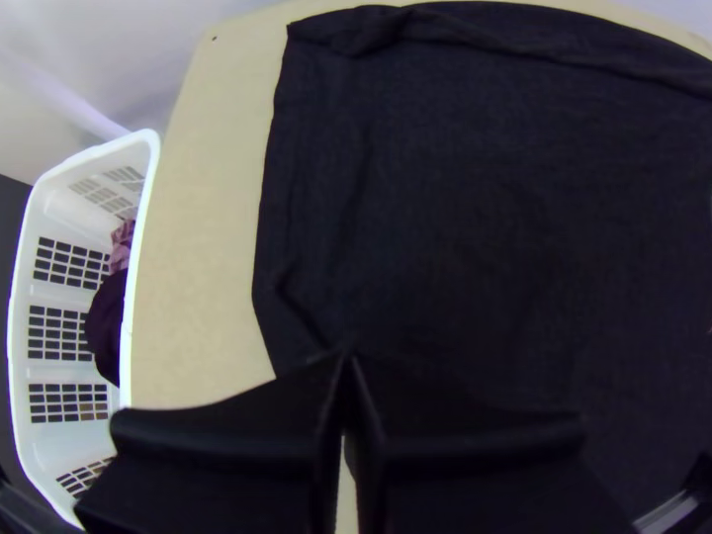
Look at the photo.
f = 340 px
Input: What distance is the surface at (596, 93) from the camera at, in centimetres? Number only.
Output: 18.7
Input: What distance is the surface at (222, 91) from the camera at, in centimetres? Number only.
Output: 27.7
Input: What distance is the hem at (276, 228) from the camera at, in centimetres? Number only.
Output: 23.1
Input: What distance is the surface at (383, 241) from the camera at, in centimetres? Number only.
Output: 20.9
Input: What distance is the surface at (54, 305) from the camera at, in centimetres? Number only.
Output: 45.1
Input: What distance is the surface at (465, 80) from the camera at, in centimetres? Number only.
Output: 21.4
